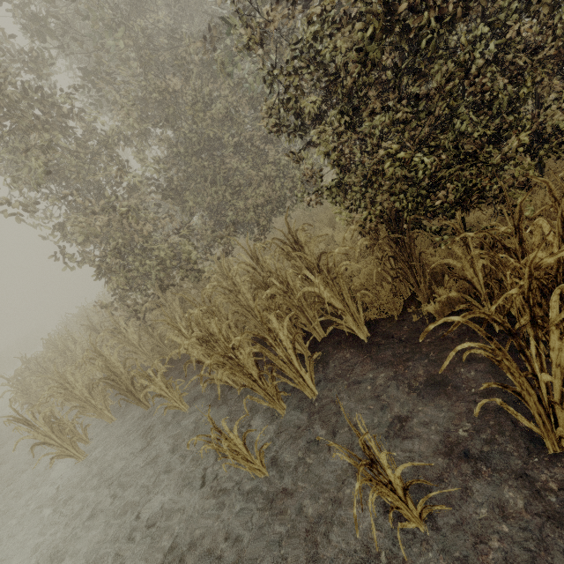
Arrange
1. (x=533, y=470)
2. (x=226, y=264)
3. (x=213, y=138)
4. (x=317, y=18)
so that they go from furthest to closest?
(x=213, y=138)
(x=226, y=264)
(x=317, y=18)
(x=533, y=470)

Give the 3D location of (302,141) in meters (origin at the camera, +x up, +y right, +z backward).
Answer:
(4.38, 0.65, -8.79)

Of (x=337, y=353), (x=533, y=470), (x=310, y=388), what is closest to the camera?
(x=533, y=470)

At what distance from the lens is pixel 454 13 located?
7.77ft

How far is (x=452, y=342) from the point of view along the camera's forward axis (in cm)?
336

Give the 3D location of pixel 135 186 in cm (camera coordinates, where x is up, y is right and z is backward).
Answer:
(255, -392, -753)

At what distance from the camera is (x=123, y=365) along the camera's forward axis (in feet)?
20.4

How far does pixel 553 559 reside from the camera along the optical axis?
1774 mm

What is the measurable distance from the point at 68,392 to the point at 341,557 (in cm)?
701

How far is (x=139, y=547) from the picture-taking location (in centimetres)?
354

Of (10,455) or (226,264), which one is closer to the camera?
(226,264)

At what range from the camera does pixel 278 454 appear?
11.4 feet

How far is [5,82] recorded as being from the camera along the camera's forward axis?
5.04 m

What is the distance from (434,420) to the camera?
2.80m

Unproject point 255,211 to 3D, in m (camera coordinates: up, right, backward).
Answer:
(2.15, -0.81, -8.53)

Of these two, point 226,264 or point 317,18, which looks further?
point 226,264

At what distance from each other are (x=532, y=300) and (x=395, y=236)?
7.61 feet

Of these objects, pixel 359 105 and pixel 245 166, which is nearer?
pixel 359 105

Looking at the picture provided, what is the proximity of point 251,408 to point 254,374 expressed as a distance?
114 centimetres

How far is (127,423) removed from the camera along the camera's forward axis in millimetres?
6227

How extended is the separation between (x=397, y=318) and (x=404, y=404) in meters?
1.28

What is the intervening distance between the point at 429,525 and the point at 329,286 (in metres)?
2.52
